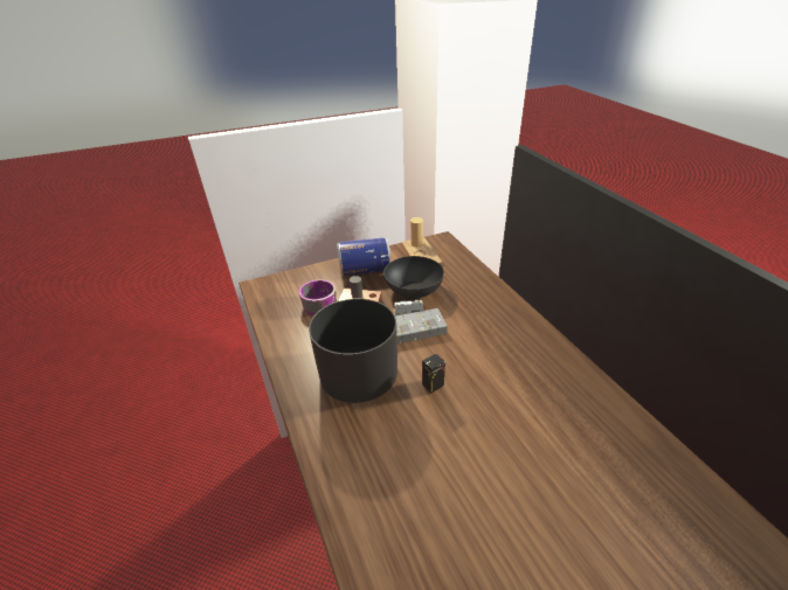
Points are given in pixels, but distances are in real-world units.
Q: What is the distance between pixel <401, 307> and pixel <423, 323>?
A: roughly 0.059 meters
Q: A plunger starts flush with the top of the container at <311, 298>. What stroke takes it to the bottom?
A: roughly 0.034 meters
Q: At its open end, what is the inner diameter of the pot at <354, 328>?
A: roughly 0.133 meters
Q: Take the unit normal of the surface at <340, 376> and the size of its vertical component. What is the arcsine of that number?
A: roughly 1°
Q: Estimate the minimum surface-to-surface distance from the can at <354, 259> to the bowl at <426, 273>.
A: roughly 0.012 meters
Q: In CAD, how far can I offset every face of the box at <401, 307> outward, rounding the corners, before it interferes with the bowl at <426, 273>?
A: roughly 0.019 meters
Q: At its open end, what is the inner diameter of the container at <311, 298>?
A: roughly 0.064 meters
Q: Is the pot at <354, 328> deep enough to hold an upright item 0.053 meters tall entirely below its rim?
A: yes
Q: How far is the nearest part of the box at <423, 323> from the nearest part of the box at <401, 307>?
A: roughly 0.008 meters
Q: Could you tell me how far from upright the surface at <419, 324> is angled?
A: roughly 90°
